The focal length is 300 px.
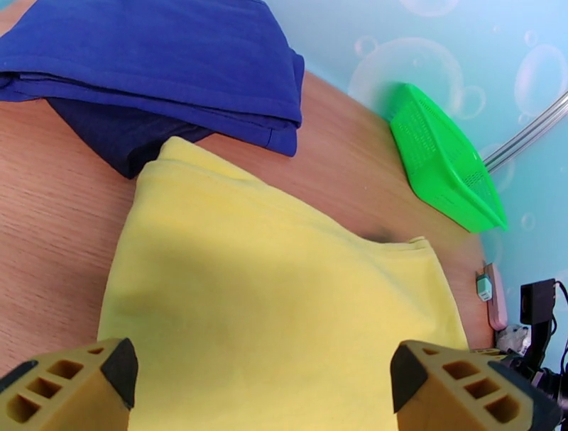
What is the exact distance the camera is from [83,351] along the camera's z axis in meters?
0.075

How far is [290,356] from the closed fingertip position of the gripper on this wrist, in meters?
0.109

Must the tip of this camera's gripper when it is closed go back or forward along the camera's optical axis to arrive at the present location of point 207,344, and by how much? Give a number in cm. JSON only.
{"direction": "forward", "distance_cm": 7.6}

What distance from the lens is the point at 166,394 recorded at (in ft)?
0.463

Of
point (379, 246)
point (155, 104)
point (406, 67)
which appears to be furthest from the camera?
point (406, 67)

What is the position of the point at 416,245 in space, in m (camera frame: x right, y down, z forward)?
(0.175, 0.032, 0.315)

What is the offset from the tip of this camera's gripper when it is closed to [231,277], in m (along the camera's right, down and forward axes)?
(-0.025, -0.010, 0.102)

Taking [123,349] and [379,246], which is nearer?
[123,349]

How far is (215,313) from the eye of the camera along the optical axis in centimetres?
17.7

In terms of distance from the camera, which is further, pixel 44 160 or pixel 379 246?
pixel 379 246

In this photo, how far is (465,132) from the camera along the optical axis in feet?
2.001

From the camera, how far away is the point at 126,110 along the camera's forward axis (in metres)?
0.224

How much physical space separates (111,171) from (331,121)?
0.323 metres

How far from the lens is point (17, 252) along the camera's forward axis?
0.148 metres

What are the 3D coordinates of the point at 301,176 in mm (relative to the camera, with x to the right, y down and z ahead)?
(38, -46, 327)

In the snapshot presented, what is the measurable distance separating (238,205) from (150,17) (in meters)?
0.242

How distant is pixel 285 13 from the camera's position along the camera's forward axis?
422 millimetres

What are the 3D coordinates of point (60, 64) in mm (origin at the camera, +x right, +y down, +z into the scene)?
(-169, -126, 171)

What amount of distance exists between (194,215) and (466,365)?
0.173 m

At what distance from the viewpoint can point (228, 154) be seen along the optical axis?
0.941 feet

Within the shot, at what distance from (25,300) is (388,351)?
11.31 inches

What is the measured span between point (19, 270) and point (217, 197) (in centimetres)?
15.5

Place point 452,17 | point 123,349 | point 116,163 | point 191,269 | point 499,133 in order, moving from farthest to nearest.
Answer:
point 499,133 > point 452,17 > point 116,163 > point 191,269 > point 123,349

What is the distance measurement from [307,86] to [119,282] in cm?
40.7

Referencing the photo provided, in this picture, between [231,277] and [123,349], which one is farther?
[231,277]

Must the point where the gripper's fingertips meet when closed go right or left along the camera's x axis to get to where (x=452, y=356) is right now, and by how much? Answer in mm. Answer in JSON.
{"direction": "right", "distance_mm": 55}

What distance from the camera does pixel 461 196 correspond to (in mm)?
426
